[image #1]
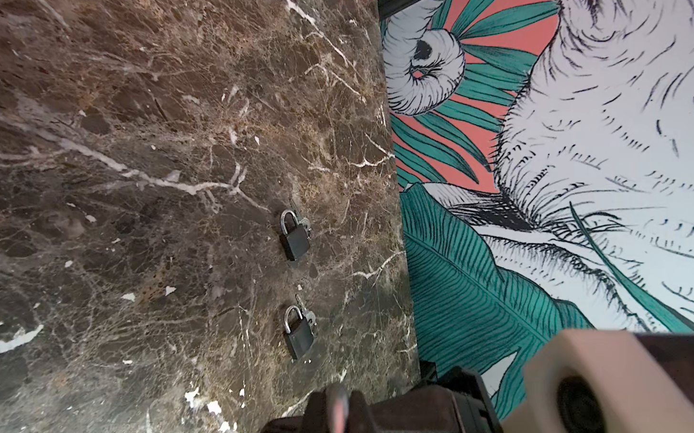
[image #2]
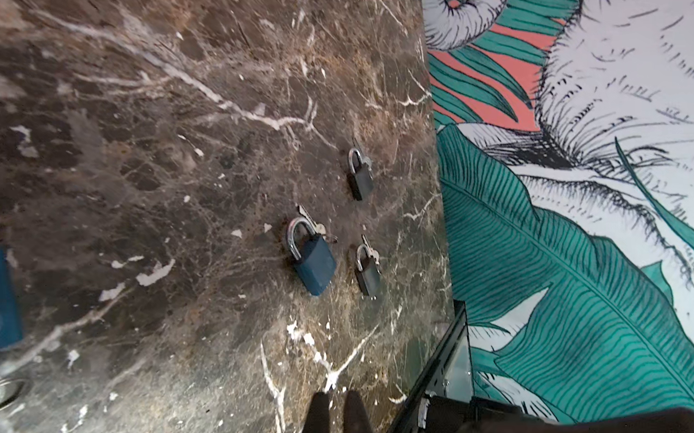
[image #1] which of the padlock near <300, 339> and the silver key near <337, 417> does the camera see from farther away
padlock
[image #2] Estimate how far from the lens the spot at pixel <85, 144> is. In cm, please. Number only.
14.7
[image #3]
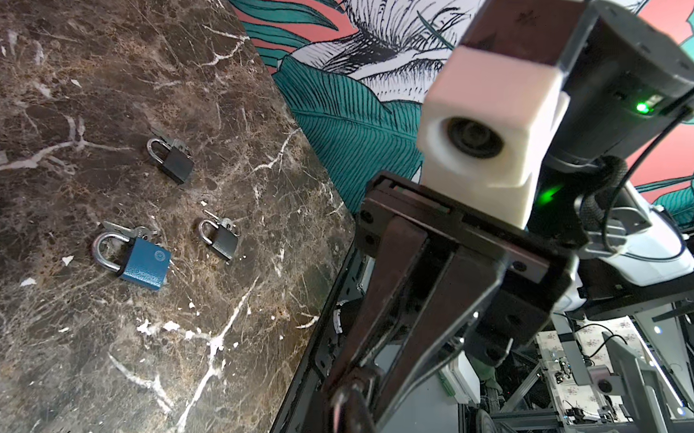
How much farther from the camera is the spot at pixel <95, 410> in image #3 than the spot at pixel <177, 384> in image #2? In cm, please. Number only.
5.5
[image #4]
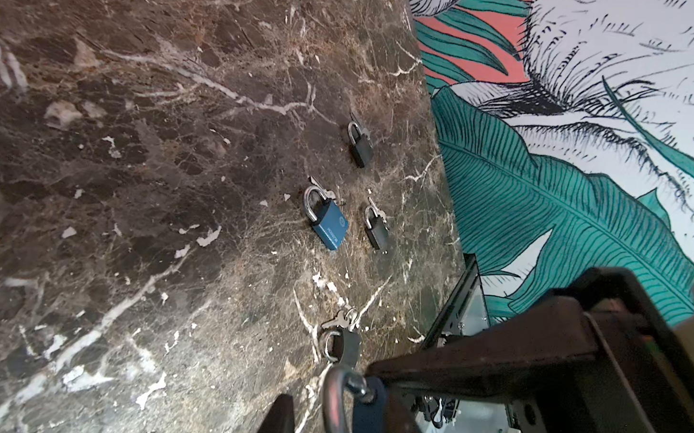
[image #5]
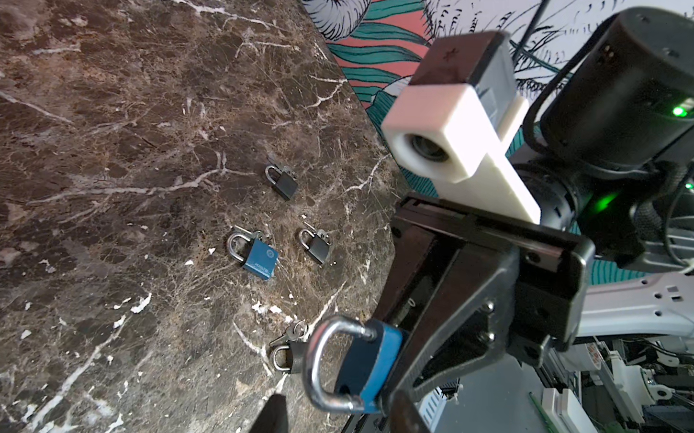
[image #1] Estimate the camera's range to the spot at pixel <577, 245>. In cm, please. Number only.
55.2
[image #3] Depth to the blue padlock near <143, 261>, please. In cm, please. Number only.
28.3
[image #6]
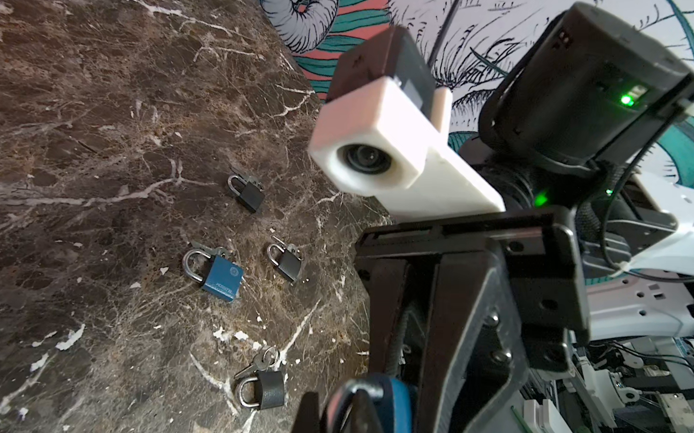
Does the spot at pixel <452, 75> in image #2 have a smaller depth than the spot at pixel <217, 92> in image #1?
No.
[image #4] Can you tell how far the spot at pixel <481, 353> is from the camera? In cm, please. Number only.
11.3
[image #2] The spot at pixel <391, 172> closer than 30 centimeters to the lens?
No.
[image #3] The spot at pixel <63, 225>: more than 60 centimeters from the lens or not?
No.
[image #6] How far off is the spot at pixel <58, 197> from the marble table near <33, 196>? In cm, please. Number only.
1.6
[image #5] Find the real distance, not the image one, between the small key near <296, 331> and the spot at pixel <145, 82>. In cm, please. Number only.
33.2
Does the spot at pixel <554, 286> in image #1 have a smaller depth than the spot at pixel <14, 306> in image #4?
No.
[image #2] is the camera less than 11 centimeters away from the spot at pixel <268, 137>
No.
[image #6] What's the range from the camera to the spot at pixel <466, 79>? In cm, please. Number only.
62.3
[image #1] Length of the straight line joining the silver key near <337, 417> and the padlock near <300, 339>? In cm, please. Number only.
27.4
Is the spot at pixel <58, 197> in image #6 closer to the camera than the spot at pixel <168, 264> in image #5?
Yes.
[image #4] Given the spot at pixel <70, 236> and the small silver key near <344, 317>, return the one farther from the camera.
small silver key near <344, 317>
